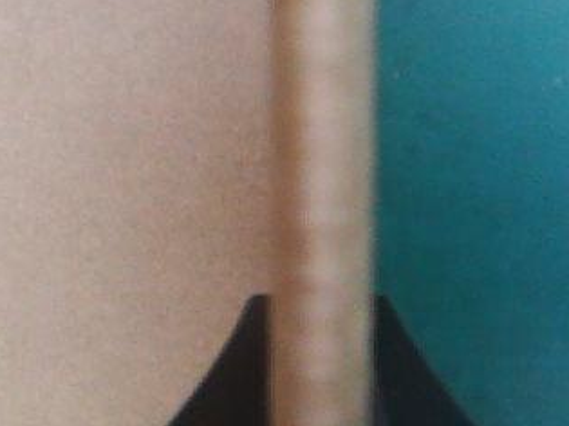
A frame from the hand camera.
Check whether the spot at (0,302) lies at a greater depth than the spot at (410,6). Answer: Yep.
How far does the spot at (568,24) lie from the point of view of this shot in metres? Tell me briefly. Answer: 0.134 m from the camera.
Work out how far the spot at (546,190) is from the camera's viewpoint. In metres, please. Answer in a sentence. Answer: The camera is 0.141 m from the spot at (546,190).
